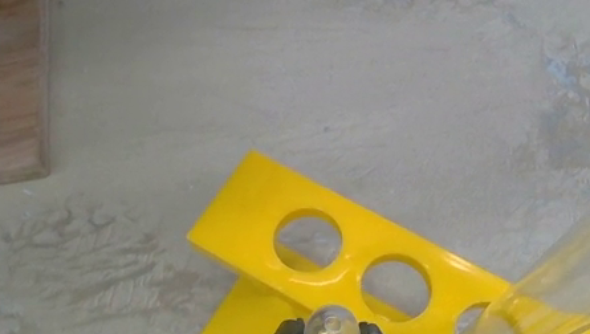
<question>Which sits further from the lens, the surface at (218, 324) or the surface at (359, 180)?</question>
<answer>the surface at (359, 180)</answer>
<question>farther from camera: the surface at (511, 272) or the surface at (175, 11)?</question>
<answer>the surface at (175, 11)</answer>
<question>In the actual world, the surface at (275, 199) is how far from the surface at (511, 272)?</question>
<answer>0.141 metres</answer>
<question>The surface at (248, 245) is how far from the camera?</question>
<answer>0.183 metres</answer>
